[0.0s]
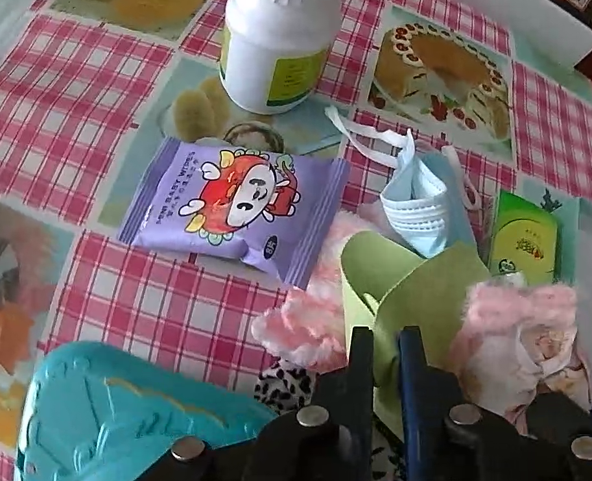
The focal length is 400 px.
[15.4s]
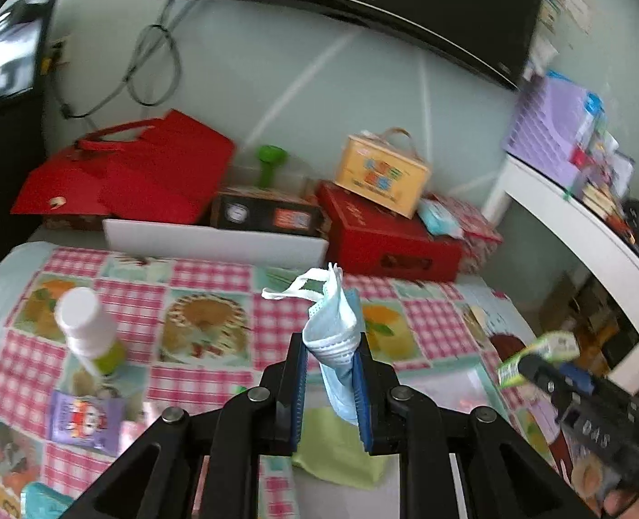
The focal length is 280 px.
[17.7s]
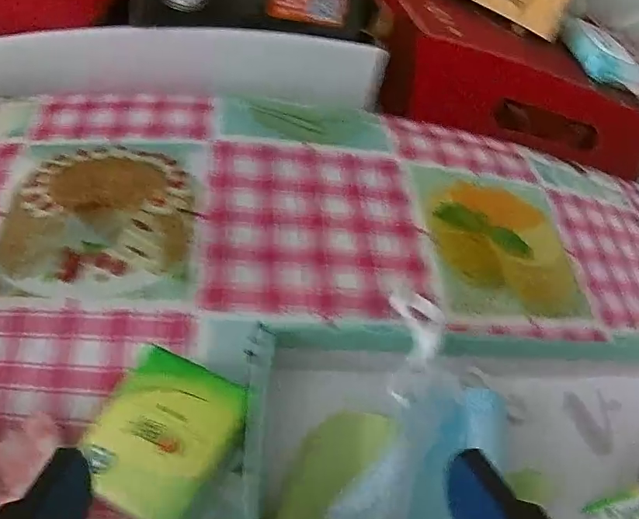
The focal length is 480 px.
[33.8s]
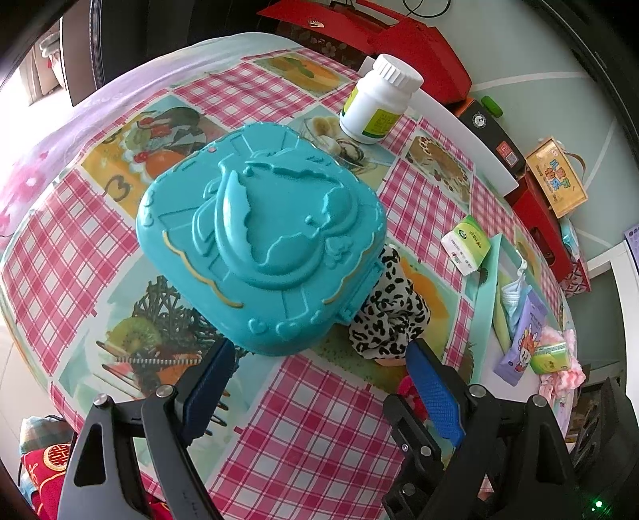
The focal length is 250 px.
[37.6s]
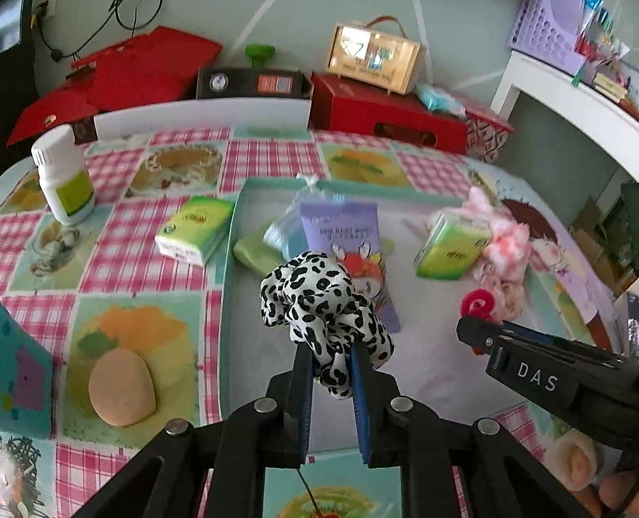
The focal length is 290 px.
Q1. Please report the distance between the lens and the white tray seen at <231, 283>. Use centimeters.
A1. 19.1

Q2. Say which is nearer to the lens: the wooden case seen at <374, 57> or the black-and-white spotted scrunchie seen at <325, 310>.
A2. black-and-white spotted scrunchie

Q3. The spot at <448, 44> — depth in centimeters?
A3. 58.7

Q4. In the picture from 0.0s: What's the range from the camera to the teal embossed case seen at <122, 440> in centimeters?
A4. 8.3

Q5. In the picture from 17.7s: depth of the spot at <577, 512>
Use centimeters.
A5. 18.3

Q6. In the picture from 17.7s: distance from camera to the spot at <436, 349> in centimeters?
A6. 19.3

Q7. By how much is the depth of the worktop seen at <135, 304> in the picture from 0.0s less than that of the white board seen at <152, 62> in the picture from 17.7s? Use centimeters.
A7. 15.9

